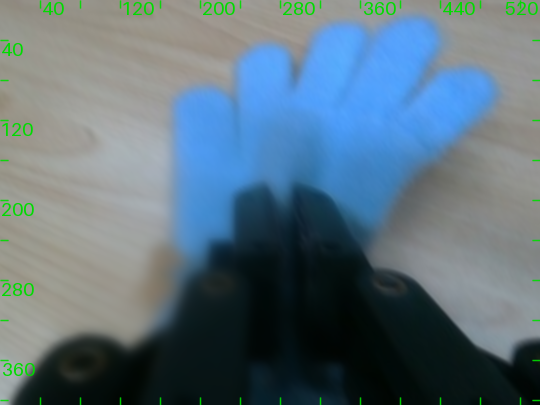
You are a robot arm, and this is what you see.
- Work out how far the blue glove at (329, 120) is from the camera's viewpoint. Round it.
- 11 centimetres
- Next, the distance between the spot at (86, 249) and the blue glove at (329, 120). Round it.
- 8 centimetres
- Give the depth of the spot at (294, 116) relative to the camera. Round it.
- 11 centimetres
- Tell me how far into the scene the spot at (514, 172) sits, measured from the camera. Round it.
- 13 centimetres
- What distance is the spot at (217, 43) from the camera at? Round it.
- 15 centimetres
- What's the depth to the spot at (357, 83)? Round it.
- 12 centimetres
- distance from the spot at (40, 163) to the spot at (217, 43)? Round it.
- 8 centimetres
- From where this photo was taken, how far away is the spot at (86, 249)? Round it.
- 12 centimetres
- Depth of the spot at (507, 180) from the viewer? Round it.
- 13 centimetres
